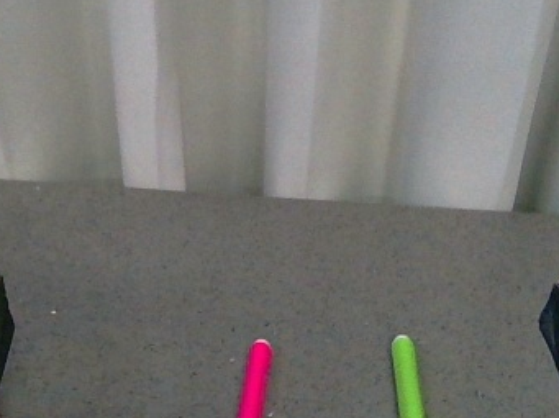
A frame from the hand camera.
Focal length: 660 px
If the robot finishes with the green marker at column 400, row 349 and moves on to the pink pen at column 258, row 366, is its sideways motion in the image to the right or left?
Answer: Left.
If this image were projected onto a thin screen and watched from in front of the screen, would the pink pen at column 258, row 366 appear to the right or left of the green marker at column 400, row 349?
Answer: Left.
